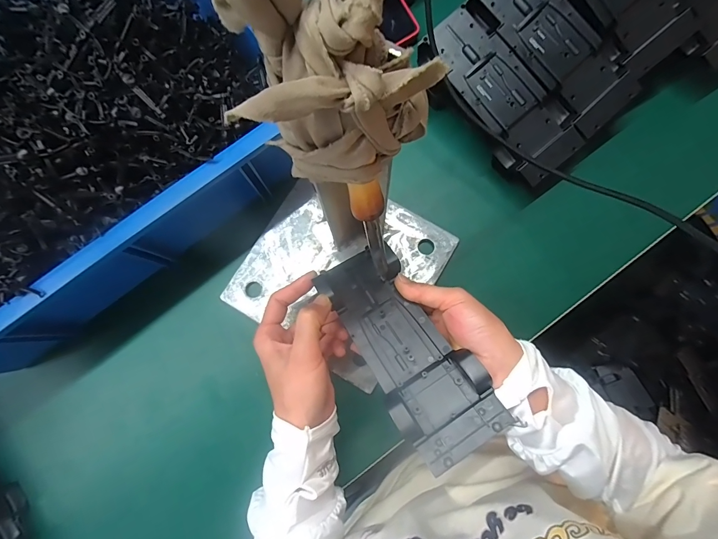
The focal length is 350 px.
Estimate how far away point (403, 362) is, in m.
0.280
